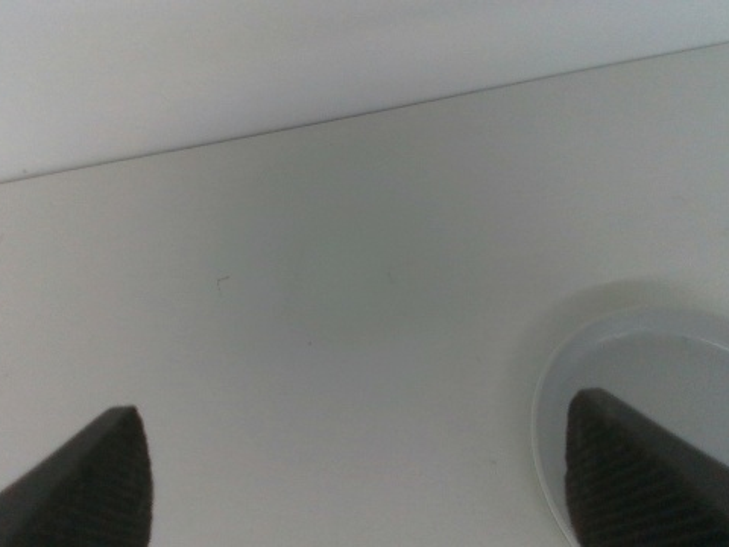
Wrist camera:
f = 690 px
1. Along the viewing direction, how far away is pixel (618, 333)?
Somewhere near 449 mm.
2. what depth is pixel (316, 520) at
I'd say 387 mm.
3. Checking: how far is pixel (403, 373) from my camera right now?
Maybe 436 mm.
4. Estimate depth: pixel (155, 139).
Around 498 mm.
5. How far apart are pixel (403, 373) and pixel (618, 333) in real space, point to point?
roughly 142 mm
